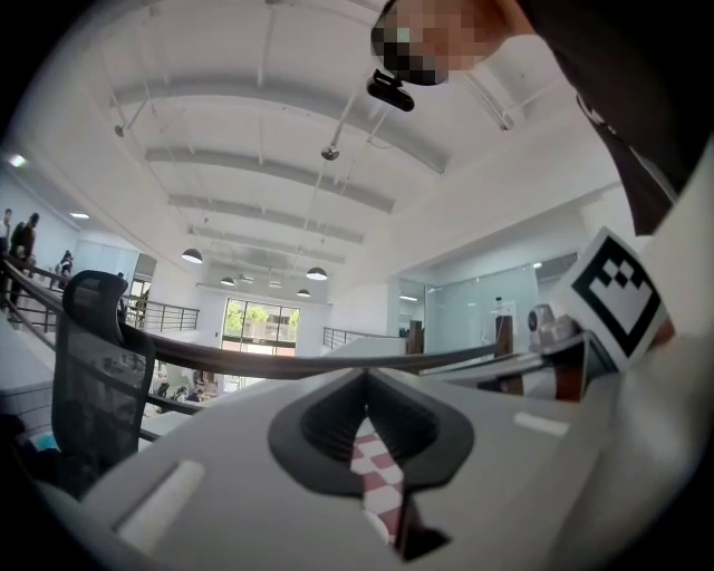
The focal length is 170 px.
How far apart are pixel (389,185) and pixel (443,325) in real space, point to point? Answer in m. A rough figure will do. about 3.5 metres
Which is at a greater distance from the camera, pixel (325,172) or pixel (508,323)? pixel (325,172)
What's the depth to pixel (485,293)? Answer in m. A rough figure will do. about 3.3 metres
